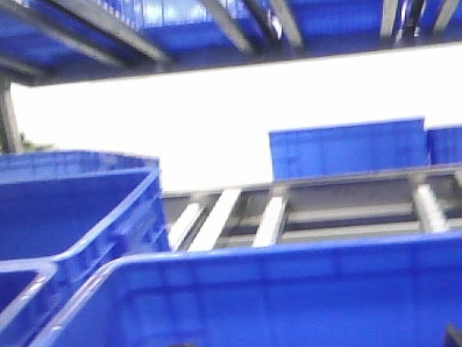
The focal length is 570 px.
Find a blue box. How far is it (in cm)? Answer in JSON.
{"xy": [361, 148], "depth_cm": 154.5}
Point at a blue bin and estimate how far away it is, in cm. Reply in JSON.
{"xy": [317, 338], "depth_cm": 54.9}
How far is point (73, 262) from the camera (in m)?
0.571
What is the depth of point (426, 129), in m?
1.574
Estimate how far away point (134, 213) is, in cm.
72.4
